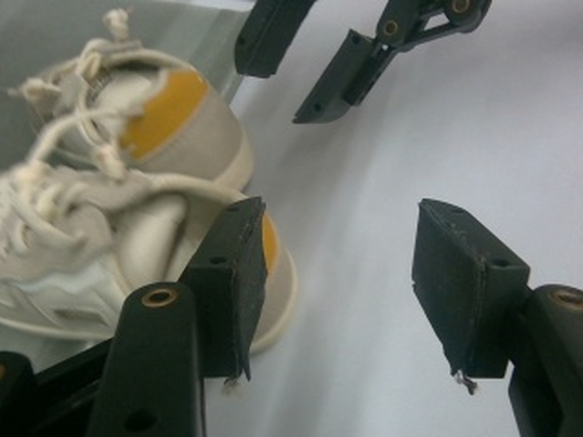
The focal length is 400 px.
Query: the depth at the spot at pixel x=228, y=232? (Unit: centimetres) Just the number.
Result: 8.5
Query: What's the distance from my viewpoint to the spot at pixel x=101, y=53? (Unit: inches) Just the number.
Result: 7.4
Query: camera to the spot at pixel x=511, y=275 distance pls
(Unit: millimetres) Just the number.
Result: 68
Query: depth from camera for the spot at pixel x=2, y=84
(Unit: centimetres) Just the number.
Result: 29.5
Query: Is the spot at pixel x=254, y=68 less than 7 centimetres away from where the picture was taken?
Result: no
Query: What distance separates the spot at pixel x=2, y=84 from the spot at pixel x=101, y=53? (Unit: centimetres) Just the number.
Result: 16.3
